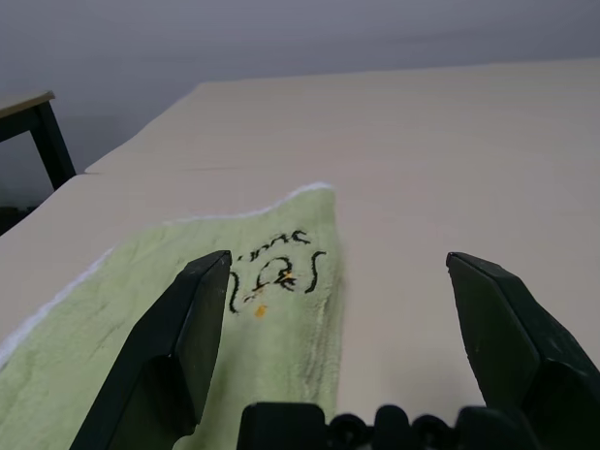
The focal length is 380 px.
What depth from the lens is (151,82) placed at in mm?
965

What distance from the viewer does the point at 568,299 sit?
0.716 feet

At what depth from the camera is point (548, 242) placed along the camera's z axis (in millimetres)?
266

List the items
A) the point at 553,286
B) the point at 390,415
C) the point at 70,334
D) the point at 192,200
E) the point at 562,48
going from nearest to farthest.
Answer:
the point at 390,415, the point at 70,334, the point at 553,286, the point at 192,200, the point at 562,48

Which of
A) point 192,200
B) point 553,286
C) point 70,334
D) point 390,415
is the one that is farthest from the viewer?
point 192,200

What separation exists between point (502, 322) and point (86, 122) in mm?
1209

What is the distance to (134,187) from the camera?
1.296 ft

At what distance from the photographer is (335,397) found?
17.2 cm

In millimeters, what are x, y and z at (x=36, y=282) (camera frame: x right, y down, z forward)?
(-183, 40, 266)

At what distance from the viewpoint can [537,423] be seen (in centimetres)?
7.8

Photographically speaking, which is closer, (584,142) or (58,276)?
(58,276)

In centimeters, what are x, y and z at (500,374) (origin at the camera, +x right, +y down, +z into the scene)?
(4.6, 3.5, 8.7)

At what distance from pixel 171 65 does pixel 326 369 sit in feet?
3.076

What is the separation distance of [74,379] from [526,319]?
0.505 feet

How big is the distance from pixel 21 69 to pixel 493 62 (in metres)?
1.159

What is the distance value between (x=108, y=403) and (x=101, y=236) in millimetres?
283

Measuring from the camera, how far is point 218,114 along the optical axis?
633 mm

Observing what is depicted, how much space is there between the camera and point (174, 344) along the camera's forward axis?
77mm

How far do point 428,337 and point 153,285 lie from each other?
0.474 feet

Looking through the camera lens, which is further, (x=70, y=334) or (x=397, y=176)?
(x=397, y=176)

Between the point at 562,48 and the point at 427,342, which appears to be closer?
the point at 427,342

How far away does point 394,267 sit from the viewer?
0.836 ft

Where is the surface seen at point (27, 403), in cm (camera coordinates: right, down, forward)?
(-9.9, 6.5, 13.9)
